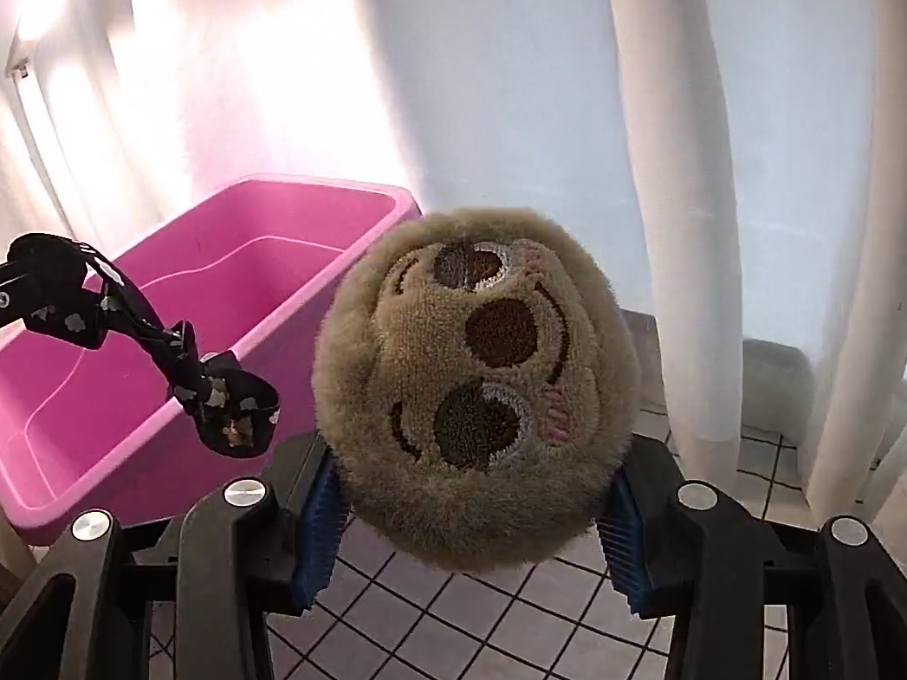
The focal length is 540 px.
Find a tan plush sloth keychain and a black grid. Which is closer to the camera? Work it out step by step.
Tan plush sloth keychain: pixel (475, 406), depth ≈ 8.9 cm
Black grid: pixel (510, 676), depth ≈ 25.7 cm
Comparison: 8.9 < 25.7
Closer: tan plush sloth keychain
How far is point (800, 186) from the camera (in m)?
0.28
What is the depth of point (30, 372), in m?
0.33
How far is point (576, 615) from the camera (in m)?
0.29
